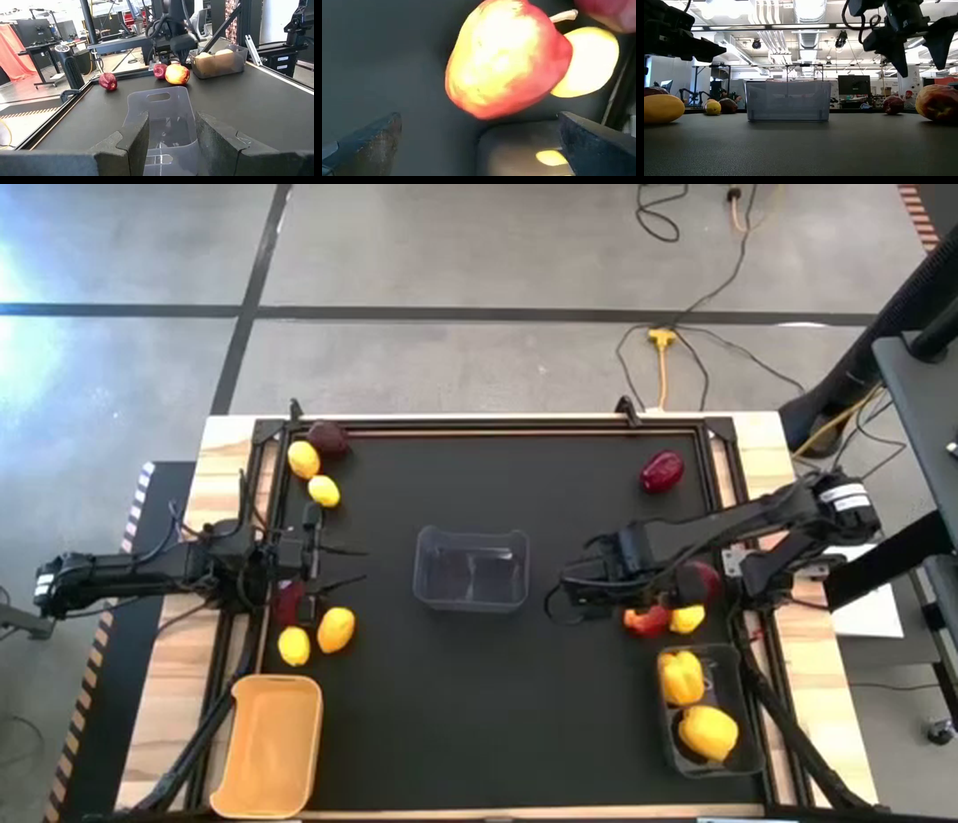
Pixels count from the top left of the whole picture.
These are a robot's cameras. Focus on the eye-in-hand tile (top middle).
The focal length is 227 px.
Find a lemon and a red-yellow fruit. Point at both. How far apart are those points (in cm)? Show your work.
Lemon: at (589, 60), depth ≈ 18.7 cm
Red-yellow fruit: at (510, 56), depth ≈ 13.9 cm
Difference in the image plane ≈ 7.7 cm
Depth difference = 18.7 - 13.9 = 4.8 cm
Total distance = √(difference in the image plane² + depth difference²) = √(7.7² + 4.8²) = 9.1 cm
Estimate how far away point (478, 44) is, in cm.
14.4
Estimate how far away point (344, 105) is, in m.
0.205
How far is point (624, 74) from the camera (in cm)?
25.1
